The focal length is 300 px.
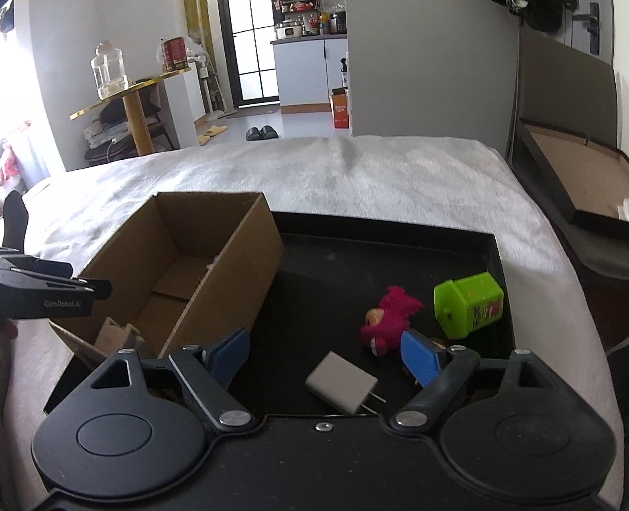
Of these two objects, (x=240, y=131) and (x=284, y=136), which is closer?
(x=284, y=136)

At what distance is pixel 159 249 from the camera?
32.3cm

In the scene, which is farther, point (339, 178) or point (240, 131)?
point (240, 131)

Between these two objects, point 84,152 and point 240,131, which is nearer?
point 84,152

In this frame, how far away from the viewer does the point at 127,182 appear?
2.152ft

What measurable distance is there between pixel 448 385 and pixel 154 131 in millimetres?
1838

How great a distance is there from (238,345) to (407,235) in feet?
0.865

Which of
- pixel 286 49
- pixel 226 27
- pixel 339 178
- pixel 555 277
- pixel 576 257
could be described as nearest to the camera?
pixel 555 277

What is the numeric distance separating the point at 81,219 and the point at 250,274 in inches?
23.00

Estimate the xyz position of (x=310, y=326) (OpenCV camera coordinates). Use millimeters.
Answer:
(-4, 66, 271)

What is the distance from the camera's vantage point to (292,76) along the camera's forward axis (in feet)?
7.751

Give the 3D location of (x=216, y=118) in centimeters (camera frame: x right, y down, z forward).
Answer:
(-105.0, -145.1, 281.5)

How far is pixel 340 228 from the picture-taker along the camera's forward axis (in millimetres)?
350

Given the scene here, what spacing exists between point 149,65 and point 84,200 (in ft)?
4.271

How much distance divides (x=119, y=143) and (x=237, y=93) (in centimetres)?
209.1

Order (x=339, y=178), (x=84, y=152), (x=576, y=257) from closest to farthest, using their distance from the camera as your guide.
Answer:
(x=576, y=257) < (x=339, y=178) < (x=84, y=152)

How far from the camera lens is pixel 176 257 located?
352mm

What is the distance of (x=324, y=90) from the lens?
7.878 ft

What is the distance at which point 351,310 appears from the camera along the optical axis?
279 millimetres

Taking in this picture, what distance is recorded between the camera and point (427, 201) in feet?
1.380

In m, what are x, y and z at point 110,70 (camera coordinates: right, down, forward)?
(-0.692, -0.625, 0.684)

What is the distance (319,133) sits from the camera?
2.048 metres

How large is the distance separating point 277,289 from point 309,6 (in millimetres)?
3015
